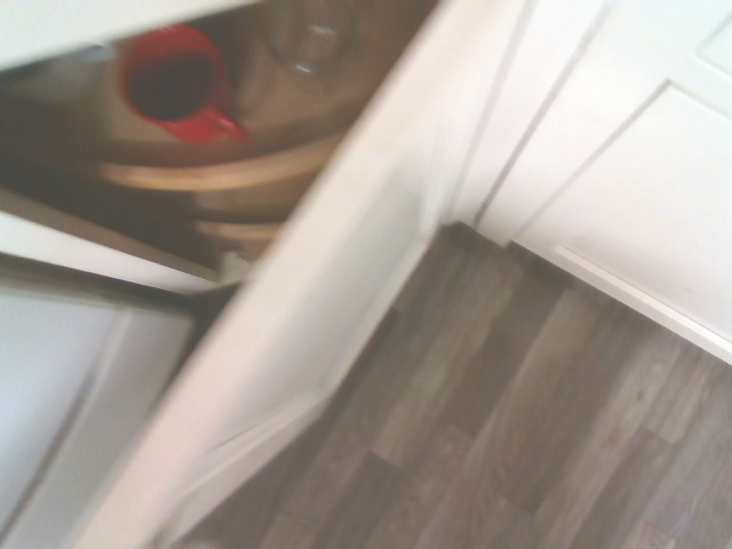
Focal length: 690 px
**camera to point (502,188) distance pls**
84.5 cm

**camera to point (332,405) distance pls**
110.7 cm

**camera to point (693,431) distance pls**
107.3 cm

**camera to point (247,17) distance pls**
65.0 cm

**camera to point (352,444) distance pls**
110.1 cm

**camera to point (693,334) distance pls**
103.9 cm

